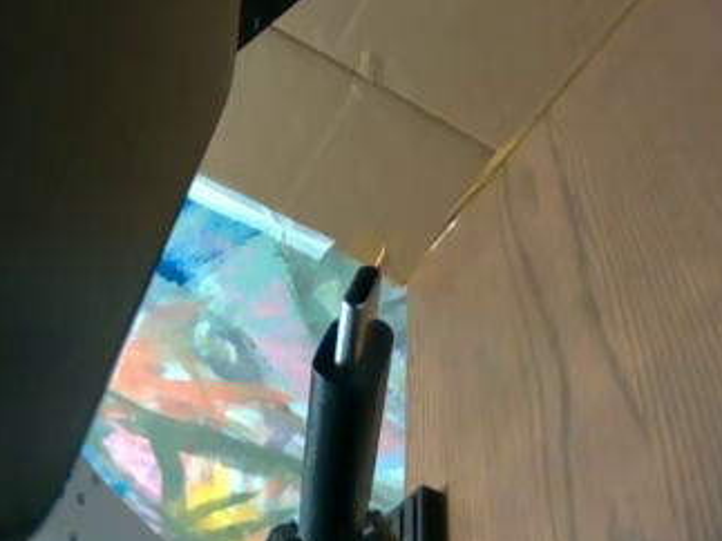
Checking: how far is point (188, 367) from my camera right now? Answer: 41.5in.
Checking: how far is point (385, 70) from my camera right now? Answer: 29.7in.
Checking: how far is point (126, 521) from my camera right now? Answer: 14.2in.
Checking: how far is point (627, 249) from my camera right now? Answer: 21.1in.
